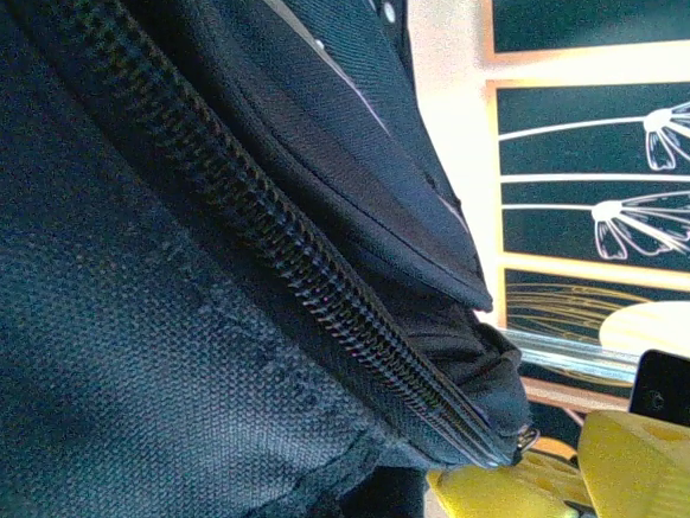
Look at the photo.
Which is closest to the camera between the spot at pixel 471,177 and the spot at pixel 625,43? -> the spot at pixel 625,43
Camera distance of the spot at pixel 665,293 (cm)? -> approximately 71.3 centimetres
The spot at pixel 631,103 vs the spot at pixel 628,358, which is nearer the lens? -> the spot at pixel 631,103
Estimate the distance from the camera to the spot at pixel 427,13. Report lengths in cm. -> approximately 49.6 centimetres
How far from the camera would you say the spot at pixel 656,222 is (cm)? -> approximately 61.4 centimetres
Estimate, in the real 3D scene, the distance from the spot at pixel 427,13 to the spot at pixel 628,358. Report lengths in cm. -> approximately 73.0 centimetres
